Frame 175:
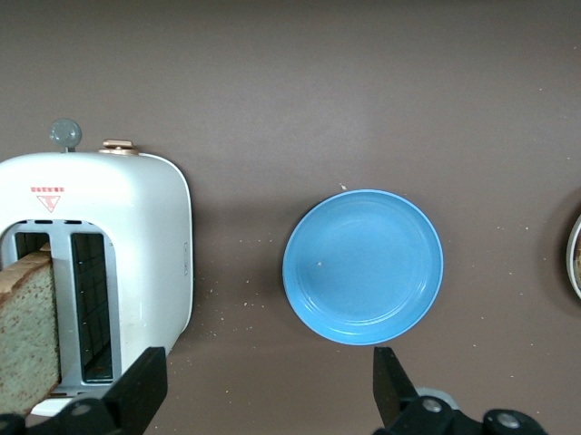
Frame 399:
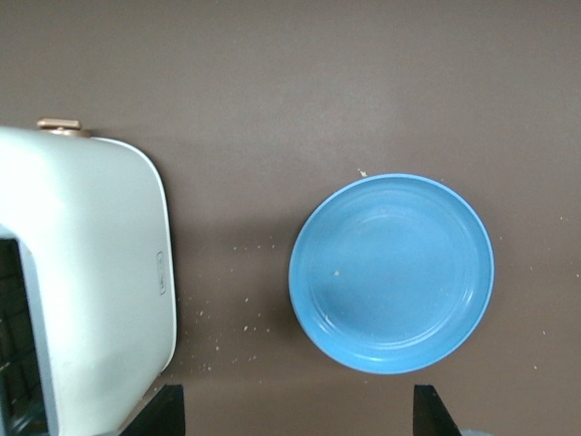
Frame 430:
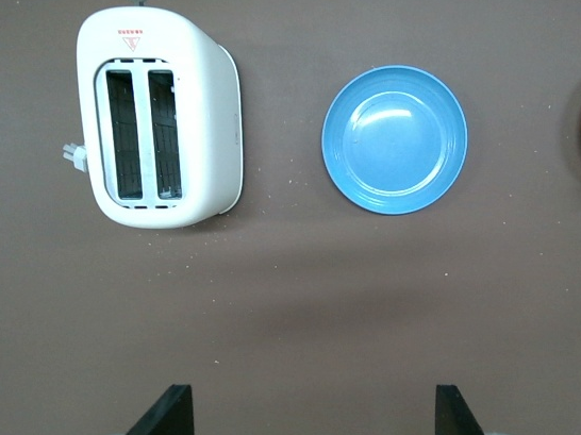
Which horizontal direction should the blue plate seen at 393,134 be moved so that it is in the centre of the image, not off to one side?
left
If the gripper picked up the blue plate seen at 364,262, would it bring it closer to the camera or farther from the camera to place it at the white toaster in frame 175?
closer
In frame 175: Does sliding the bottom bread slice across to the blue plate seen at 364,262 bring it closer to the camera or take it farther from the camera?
farther
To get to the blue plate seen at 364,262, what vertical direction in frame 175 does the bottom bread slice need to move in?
up
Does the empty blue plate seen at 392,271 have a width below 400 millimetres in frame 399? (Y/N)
Y
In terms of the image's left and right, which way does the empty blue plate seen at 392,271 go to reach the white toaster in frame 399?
left
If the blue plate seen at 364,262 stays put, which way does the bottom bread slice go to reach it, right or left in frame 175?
right
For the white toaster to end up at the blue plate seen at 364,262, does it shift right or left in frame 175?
right
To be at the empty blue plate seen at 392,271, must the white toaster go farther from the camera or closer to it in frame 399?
farther
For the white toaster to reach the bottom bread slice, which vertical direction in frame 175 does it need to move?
down
